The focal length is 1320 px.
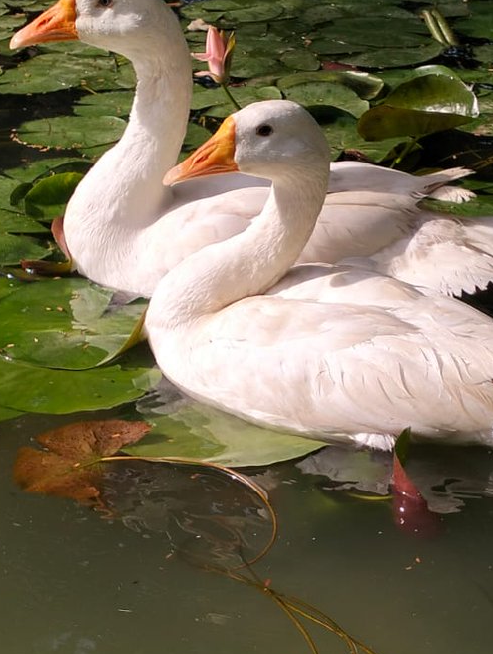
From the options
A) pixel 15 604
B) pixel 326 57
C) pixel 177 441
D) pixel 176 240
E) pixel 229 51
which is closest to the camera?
pixel 15 604

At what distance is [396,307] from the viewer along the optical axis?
2260mm

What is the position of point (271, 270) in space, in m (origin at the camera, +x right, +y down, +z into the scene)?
(0.05, -0.10, 2.41)

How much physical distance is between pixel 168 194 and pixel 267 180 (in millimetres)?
224

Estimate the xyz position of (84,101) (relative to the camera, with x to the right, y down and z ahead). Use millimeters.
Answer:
(-441, -613, 3605)

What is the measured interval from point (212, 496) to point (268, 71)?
1.94 metres

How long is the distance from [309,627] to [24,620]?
40 centimetres

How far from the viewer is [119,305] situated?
8.77ft

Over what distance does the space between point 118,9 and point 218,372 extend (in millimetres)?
869

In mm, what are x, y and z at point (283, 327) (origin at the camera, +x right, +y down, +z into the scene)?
(63, 1, 2243)

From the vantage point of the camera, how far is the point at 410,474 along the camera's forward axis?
84.7 inches

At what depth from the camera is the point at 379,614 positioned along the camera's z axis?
1841 mm

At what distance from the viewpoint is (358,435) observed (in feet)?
7.16

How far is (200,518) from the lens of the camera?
2.04 metres

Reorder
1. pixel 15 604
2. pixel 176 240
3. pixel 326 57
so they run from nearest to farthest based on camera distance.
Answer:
1. pixel 15 604
2. pixel 176 240
3. pixel 326 57

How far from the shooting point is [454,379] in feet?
6.89

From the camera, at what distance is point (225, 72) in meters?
3.23

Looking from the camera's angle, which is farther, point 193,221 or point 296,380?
point 193,221

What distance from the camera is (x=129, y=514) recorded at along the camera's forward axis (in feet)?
6.69

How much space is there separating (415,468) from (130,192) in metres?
0.90

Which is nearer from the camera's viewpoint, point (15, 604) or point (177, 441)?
point (15, 604)

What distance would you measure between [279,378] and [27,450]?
0.43 m

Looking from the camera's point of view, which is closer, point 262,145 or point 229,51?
point 262,145
